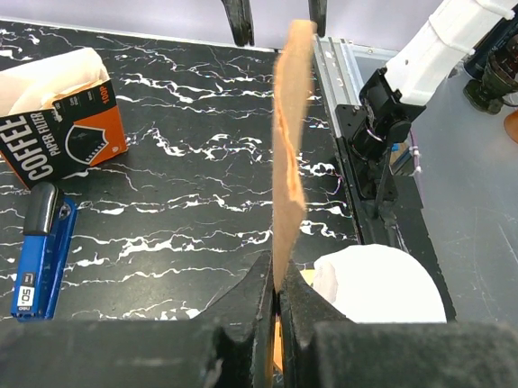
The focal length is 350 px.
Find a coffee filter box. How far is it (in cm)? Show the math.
Position in the image: (60, 125)
Endpoints: (40, 60), (71, 173)
Size in the image = sqrt((71 - 40)^2 + (173 - 60)^2) = 117 px
Physical size ≈ 13.6 cm
Distance = focal length * physical size / size in the image = 350 * 13.6 / 117 = 40.7 cm
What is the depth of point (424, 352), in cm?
3.2
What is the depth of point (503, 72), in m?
0.70
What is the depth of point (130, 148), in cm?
50.5
